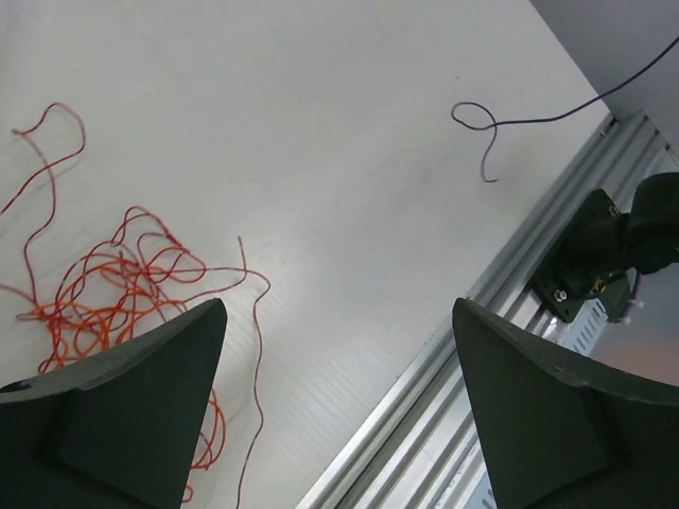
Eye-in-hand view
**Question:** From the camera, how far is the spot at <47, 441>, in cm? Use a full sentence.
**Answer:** Relative to the camera, the spot at <47, 441> sits at a depth of 6.3 cm.

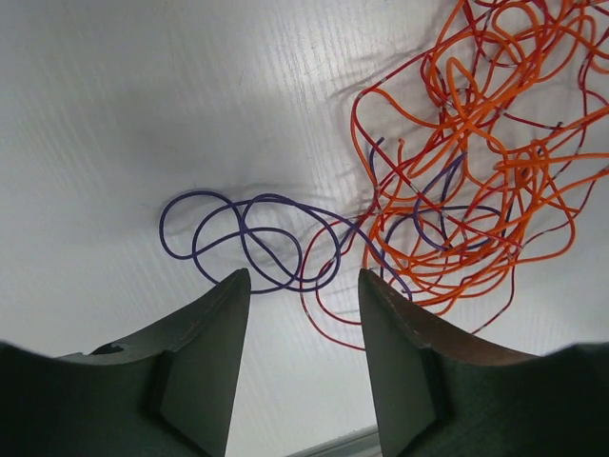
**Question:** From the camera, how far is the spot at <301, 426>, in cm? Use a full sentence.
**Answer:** Relative to the camera, the spot at <301, 426> sits at a depth of 26.4 cm.

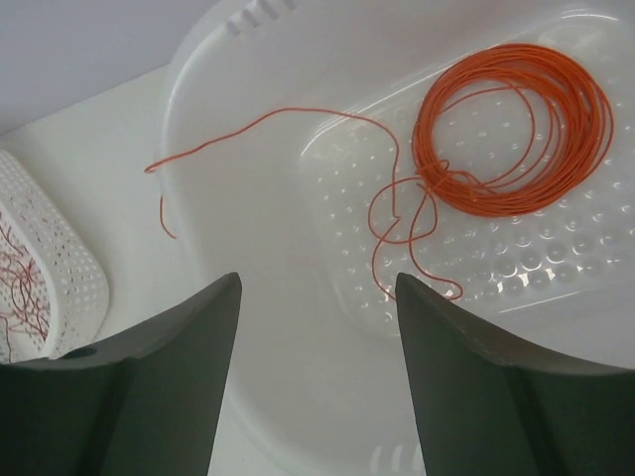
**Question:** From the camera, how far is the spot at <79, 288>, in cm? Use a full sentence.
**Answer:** Relative to the camera, the spot at <79, 288> sits at a depth of 42.0 cm.

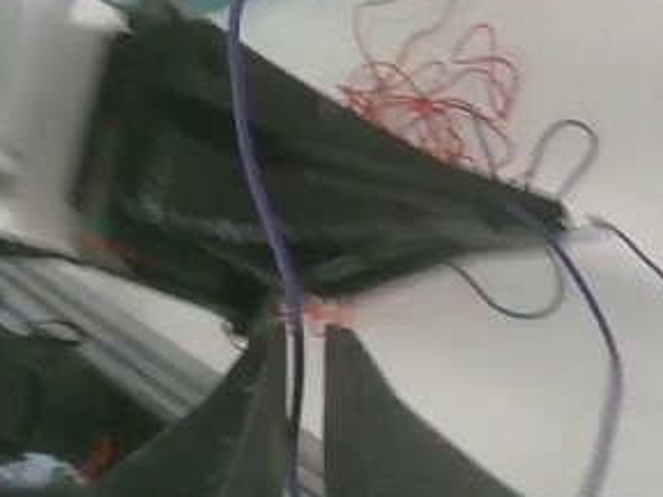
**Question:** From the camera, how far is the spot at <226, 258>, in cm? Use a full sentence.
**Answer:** Relative to the camera, the spot at <226, 258> sits at a depth of 24.8 cm.

